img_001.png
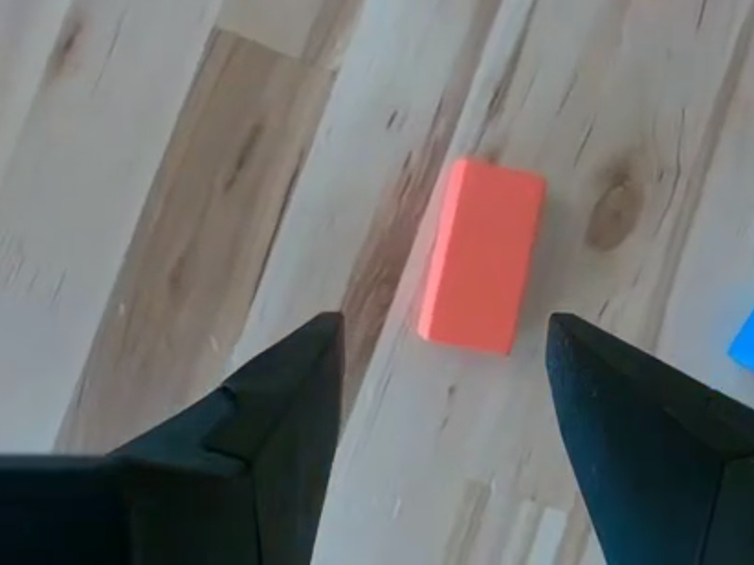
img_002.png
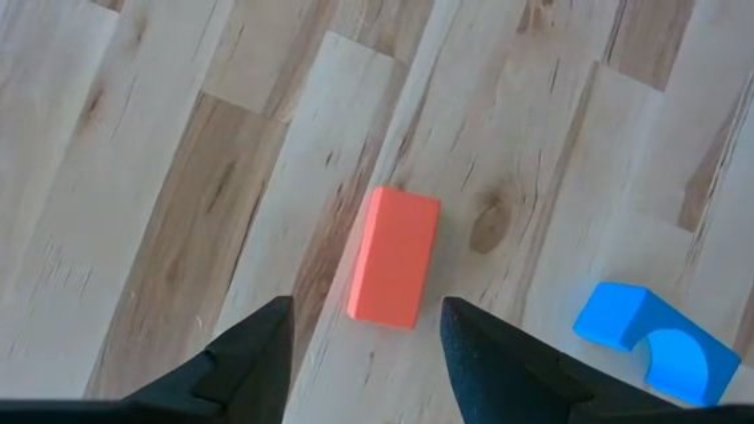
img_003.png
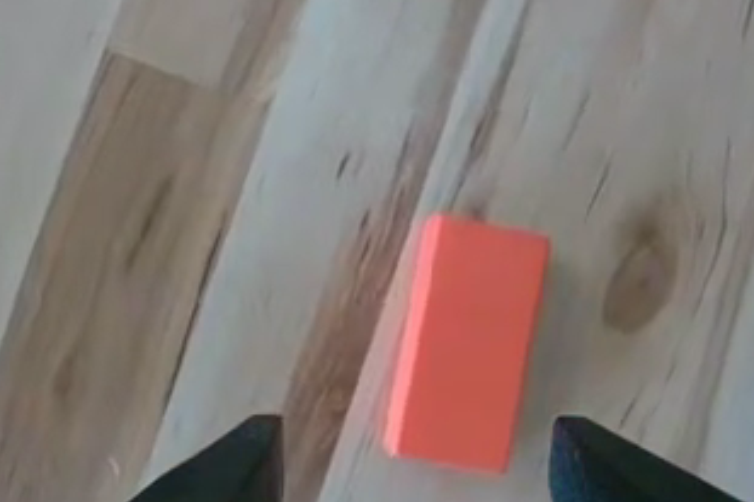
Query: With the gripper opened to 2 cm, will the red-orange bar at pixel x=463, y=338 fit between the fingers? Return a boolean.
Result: False
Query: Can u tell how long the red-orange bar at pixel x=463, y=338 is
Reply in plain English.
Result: It's about 6.0 cm long.
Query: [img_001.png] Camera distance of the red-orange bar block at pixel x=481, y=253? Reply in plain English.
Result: It's roughly 19.1 cm from the lens.
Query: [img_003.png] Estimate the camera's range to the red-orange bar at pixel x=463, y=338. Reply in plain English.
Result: Estimated at 19.1 cm.
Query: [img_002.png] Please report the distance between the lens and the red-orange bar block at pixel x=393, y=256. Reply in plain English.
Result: Roughly 19.2 cm.
